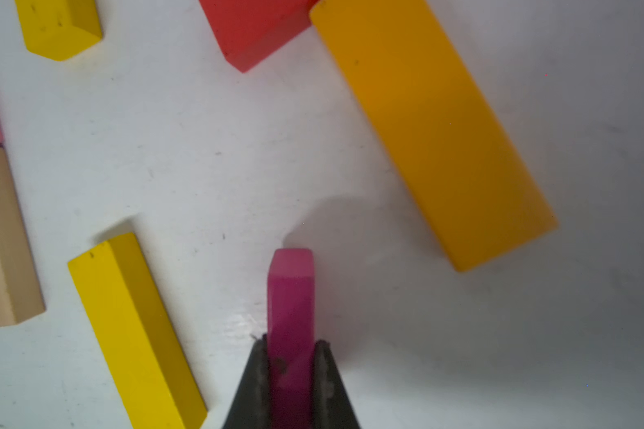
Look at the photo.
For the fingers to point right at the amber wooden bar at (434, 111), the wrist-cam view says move up.
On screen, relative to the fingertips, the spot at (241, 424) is lower.
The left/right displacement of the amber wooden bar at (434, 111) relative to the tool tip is 1.5 inches to the right.
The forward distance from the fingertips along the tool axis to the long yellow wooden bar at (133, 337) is 0.8 inches.
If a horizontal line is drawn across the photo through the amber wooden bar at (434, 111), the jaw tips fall below it.
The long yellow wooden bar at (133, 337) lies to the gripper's left.
